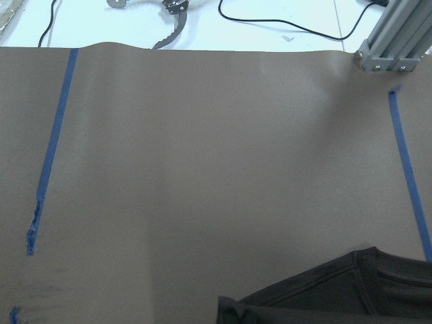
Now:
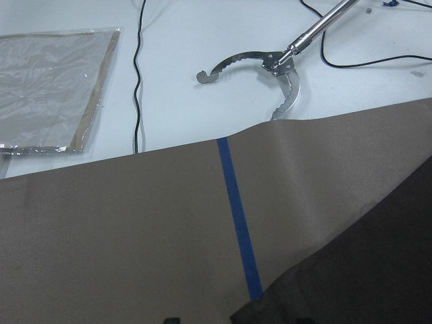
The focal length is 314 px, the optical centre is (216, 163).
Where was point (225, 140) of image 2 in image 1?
[77, 50]
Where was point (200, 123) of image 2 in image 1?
[98, 40]
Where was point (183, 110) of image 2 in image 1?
[88, 26]
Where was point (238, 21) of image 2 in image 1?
out of view
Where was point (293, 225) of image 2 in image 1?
[97, 114]
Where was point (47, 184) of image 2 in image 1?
out of view
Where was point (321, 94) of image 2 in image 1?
[203, 38]
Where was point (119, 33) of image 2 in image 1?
out of view
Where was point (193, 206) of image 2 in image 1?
[37, 89]
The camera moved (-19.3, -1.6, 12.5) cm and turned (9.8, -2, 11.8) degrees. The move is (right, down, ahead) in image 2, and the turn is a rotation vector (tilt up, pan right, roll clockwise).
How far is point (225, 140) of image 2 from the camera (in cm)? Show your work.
Match in image 1: (77, 50)
Lens distortion: small
With the camera's turn undone = (77, 50) rotated by (-9.8, 2, -11.8) degrees = (81, 136)
Disparity in x = 81 - 225 = -144 px
Pixels from centre = 81 - 216 = -135 px
Depth = (focal length * move right - pixels from centre * move ahead) / disparity = (314 * (-19.3) - (-135) * 12.5) / (-144) = (-6060.2 - (-1687.5)) / (-144) = -4372.7 / (-144) = 30.4 cm
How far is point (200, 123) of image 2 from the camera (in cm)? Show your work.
Match in image 1: (98, 40)
Lens distortion: small
With the camera's turn undone = (98, 40) rotated by (-9.8, 2, -11.8) degrees = (99, 123)
Disparity in x = 99 - 200 = -101 px
Pixels from centre = 99 - 216 = -117 px
Depth = (focal length * move right - pixels from centre * move ahead) / disparity = (314 * (-19.3) - (-117) * 12.5) / (-101) = (-6060.2 - (-1462.5)) / (-101) = -4597.7 / (-101) = 45.5 cm
